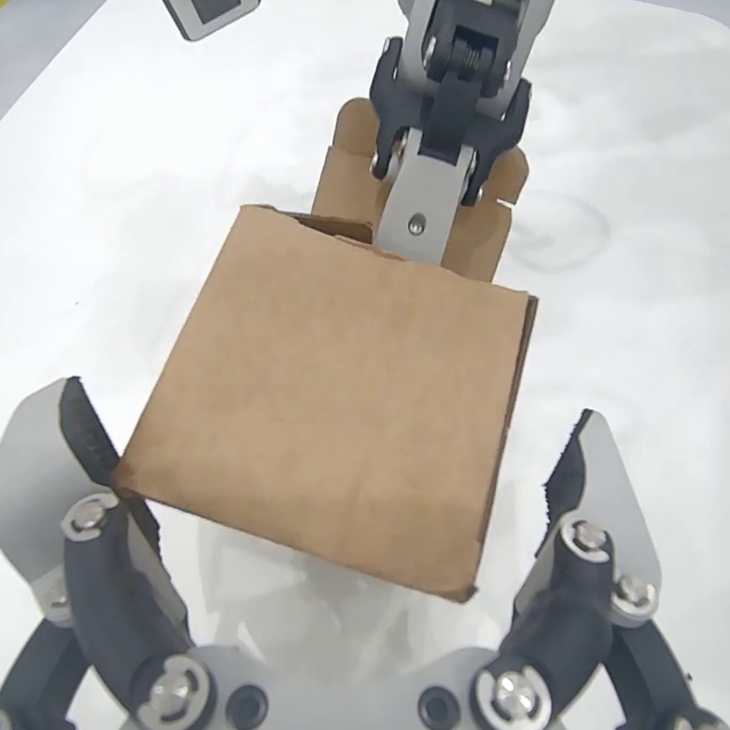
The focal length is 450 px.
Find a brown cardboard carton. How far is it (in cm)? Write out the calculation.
Location: (332, 403)
Edges: (179, 334), (503, 445)
Apparent size = √((503 - 179)² + (445 - 334)²) = 342 px
True size ≈ 8.9 cm
Distance = focal length · true size / apparent size = 450 · 8.9 / 342 = 11.7 cm
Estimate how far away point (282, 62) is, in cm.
34.4
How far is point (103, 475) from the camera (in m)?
0.094
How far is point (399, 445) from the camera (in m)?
0.114
